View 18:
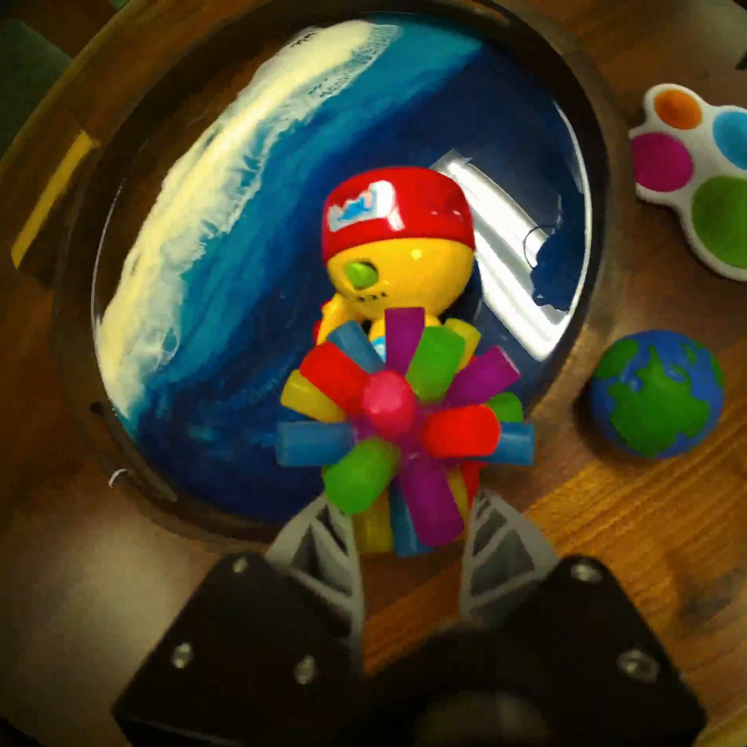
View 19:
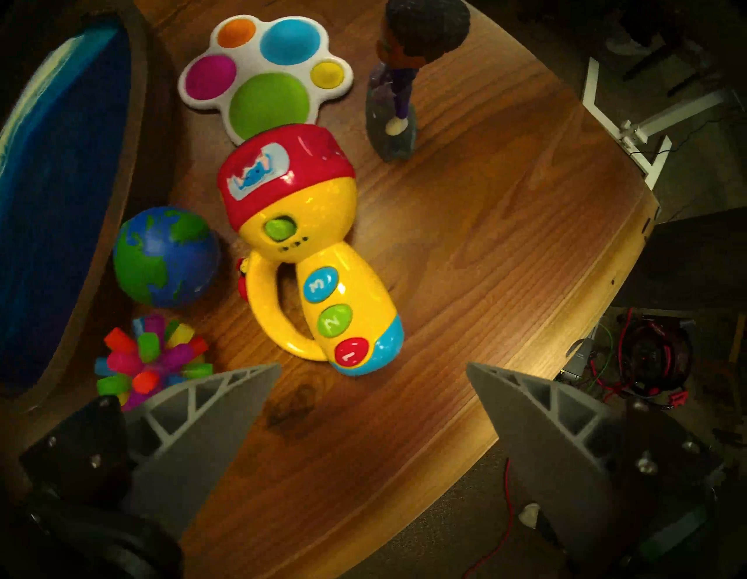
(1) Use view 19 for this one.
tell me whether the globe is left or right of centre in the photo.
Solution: left
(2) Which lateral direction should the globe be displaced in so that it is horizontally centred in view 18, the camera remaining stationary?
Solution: left
